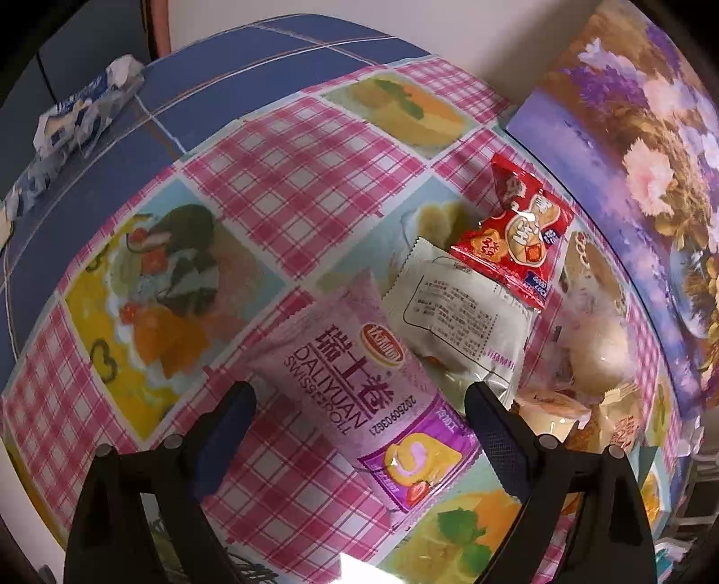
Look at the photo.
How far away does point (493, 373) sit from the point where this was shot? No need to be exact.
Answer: That's 12 centimeters.
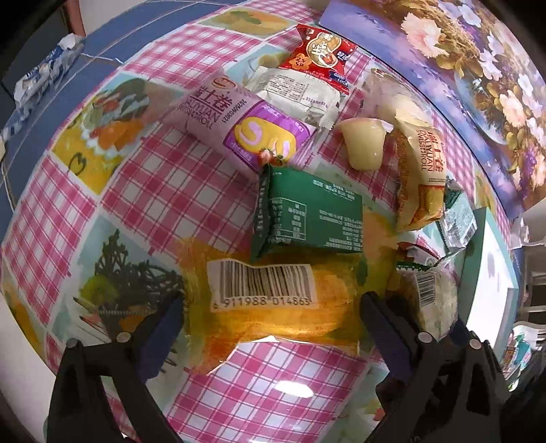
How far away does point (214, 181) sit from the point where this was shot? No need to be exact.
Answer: That's 14 centimeters.
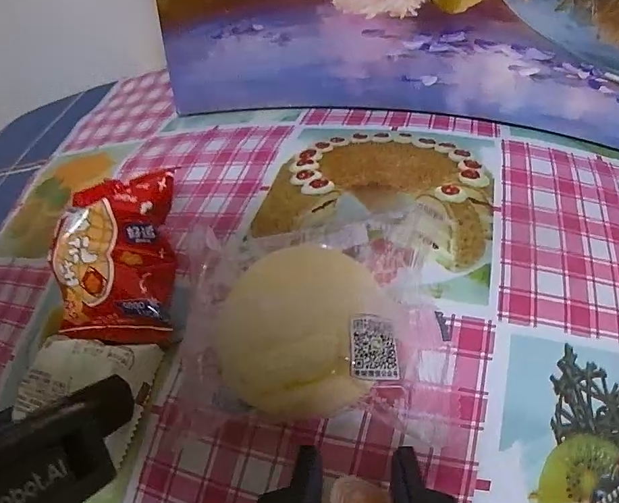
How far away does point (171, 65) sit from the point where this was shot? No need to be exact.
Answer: That's 28 centimeters.
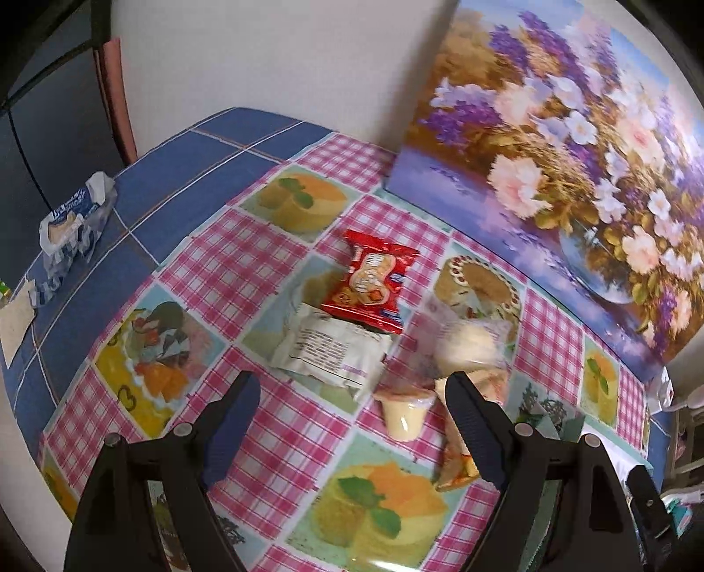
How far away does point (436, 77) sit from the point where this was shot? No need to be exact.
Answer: That's 22 centimeters.
